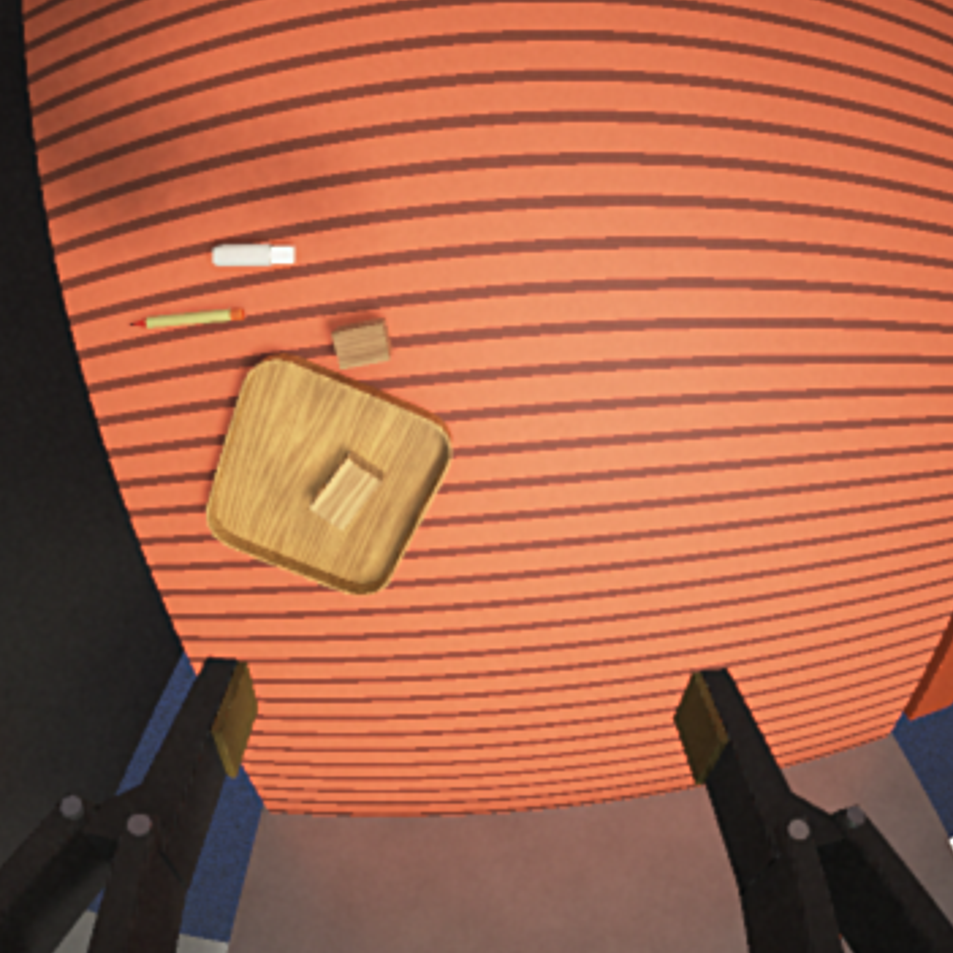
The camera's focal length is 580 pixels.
Relative to my gripper, is the block @ (346,490) on the left or the right?
[A] right
[B] left
B

How much reach is still needed along the approach axis to get level with the block @ (362,343)?
[A] 15.4cm
[B] 28.2cm
[C] 51.5cm
[D] 94.2cm
B

my fingertips and the pen @ (191,319): how far apart?
[A] 35.3cm
[B] 16.8cm
A

Relative to my fingertips, how far to the side is the block @ (362,343)?
[A] right: 6.2cm
[B] left: 6.2cm
B

Left or right of the claw is the plug @ (251,256)?
[A] left
[B] right
A

Where do I need to move, side to side and up and down, to be pointing at point (707,74)?
[A] left: 17.1cm, then up: 22.0cm
[B] right: 17.1cm, then down: 22.0cm
[C] left: 17.1cm, then down: 22.0cm
[D] right: 17.1cm, then up: 22.0cm
D

Looking at the image, how far left or right of the fingertips is point (302,400)?
[A] right: 11.1cm
[B] left: 11.1cm
B

Where is point (153,118) relative to my fingertips, in my own frame?
[A] left: 21.3cm, then up: 18.6cm, then forward: 30.3cm
[B] left: 21.3cm, then down: 18.6cm, then forward: 30.3cm
[C] right: 21.3cm, then up: 18.6cm, then forward: 30.3cm
[D] right: 21.3cm, then down: 18.6cm, then forward: 30.3cm
A

